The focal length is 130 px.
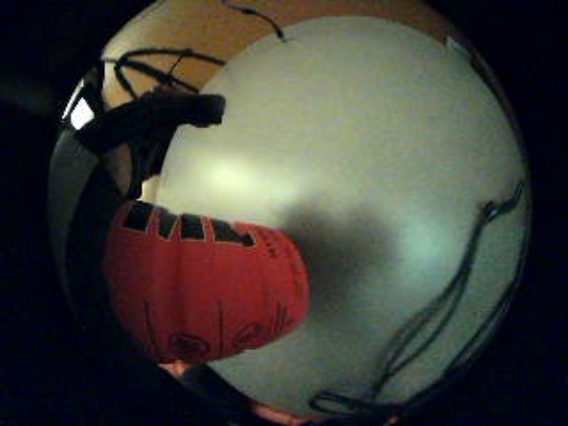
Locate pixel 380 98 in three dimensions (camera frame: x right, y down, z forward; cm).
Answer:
(8.1, -9.4, 8.0)

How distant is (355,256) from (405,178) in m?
0.064

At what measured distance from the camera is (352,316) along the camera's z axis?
77mm

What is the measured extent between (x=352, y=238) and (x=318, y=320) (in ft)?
0.249

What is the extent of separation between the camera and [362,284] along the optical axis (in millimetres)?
79

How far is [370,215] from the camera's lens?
8.2 centimetres

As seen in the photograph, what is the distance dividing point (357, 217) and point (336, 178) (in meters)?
0.032

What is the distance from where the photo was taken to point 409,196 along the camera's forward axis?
0.070 m

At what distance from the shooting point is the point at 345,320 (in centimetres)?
7.9

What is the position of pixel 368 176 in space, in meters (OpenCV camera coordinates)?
(0.057, -0.020, 0.086)

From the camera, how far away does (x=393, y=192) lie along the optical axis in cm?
7.6

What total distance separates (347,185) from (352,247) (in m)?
0.044

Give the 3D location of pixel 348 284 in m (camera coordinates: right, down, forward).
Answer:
(0.044, 0.058, 0.083)

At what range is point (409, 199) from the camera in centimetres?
7.0

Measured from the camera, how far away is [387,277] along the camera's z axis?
71 mm

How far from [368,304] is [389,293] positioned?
0.018m

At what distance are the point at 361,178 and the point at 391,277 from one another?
0.074m

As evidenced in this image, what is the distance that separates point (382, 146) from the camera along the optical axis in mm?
81
